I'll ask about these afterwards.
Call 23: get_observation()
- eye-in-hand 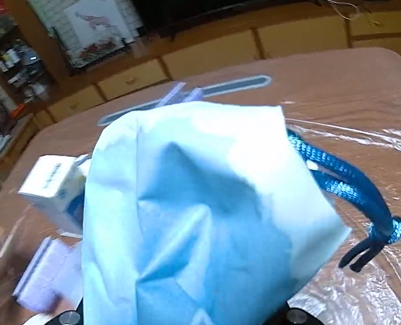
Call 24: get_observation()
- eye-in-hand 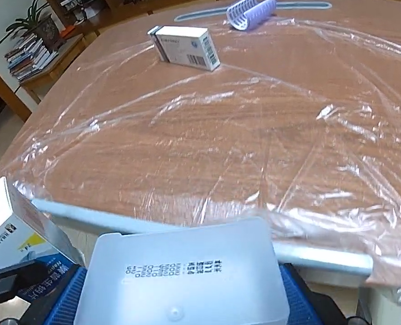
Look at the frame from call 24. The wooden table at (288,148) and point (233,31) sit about 9.0 inches from each other.
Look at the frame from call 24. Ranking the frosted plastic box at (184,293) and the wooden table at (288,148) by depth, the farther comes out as the wooden table.
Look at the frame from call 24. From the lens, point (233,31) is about 14.1 inches away.
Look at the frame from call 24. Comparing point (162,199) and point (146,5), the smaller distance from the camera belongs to point (162,199).
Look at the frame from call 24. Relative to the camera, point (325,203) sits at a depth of 6.8 inches.
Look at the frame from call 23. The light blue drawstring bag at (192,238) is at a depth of 2.4 inches.
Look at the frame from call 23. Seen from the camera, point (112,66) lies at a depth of 66.9 inches.
